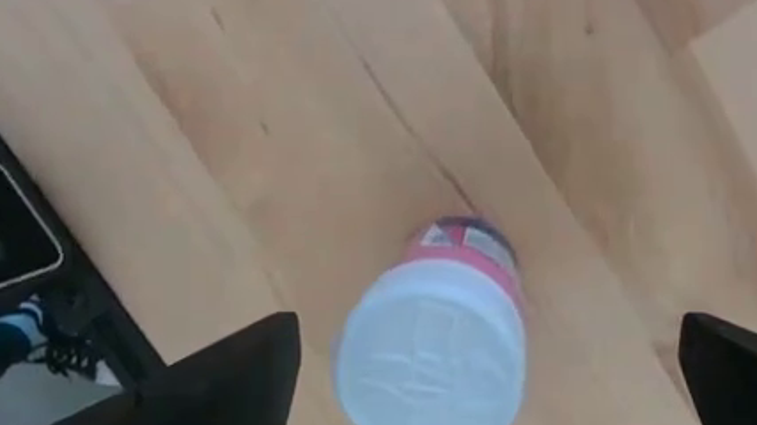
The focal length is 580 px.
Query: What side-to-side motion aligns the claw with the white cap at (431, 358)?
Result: 12mm left.
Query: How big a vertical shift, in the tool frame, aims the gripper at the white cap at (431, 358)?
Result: 4mm down.
